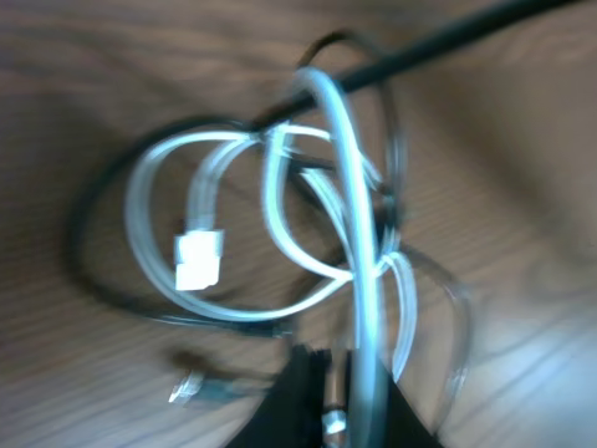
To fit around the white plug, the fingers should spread 20 millimetres.
